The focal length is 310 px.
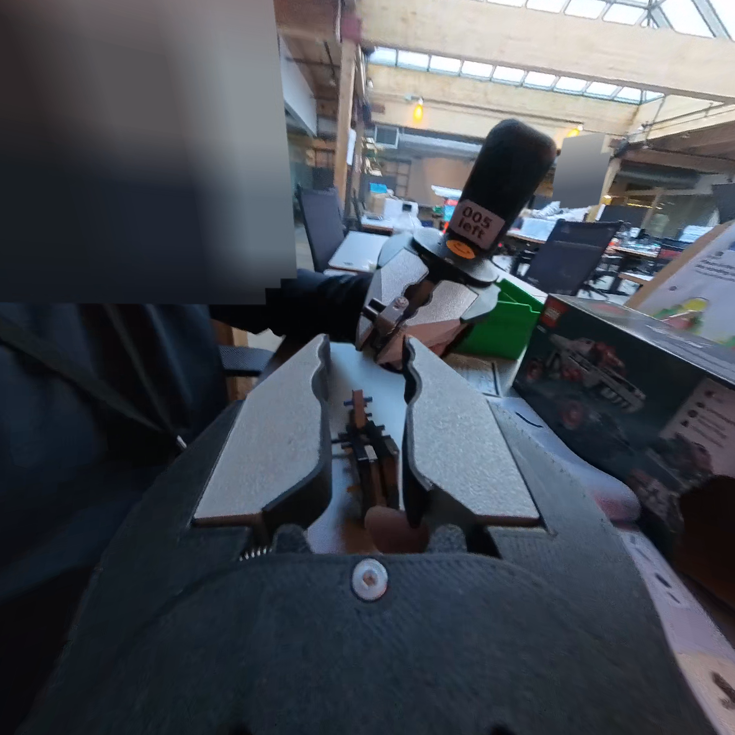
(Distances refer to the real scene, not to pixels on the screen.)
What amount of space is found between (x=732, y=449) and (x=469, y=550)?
0.267m

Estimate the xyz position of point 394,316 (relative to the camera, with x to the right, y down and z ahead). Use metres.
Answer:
(0.012, -0.023, 0.142)

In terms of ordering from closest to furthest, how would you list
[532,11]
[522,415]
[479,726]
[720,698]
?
[479,726] < [720,698] < [522,415] < [532,11]

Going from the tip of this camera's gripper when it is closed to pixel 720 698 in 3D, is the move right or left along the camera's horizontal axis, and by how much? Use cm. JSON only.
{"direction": "right", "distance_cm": 19.7}

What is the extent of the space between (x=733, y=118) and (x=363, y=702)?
8.003m

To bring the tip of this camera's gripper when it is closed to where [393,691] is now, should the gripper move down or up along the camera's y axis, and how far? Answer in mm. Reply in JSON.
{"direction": "down", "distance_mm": 55}

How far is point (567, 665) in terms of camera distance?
0.135 ft

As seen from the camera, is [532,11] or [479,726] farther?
[532,11]

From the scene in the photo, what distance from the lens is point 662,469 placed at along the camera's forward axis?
251mm

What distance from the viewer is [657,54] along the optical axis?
396.1 cm

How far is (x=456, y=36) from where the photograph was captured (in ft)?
12.699

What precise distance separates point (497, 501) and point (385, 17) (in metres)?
5.725

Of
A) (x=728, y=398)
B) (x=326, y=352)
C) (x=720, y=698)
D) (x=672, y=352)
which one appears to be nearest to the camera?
(x=326, y=352)

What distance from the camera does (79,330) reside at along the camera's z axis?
0.237 meters

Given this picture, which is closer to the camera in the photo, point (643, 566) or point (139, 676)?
point (139, 676)

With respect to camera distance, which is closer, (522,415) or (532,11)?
(522,415)

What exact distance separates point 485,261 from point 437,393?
0.642ft

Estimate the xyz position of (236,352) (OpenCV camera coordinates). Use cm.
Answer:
(-24.5, -2.8, 57.7)

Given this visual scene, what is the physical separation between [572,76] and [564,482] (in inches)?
244.72

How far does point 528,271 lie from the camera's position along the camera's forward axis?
6.111 feet

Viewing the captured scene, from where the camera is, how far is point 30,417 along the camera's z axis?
0.197 m

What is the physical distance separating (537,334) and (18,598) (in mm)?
539

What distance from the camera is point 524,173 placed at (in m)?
0.201

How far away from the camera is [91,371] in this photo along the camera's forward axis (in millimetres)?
242

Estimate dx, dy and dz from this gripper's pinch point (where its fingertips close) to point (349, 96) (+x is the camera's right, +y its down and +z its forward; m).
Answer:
(-0.247, -3.667, 4.038)

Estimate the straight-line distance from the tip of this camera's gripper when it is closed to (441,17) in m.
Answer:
5.694

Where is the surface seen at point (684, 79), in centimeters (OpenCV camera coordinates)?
(417.1, -379.3, 406.0)
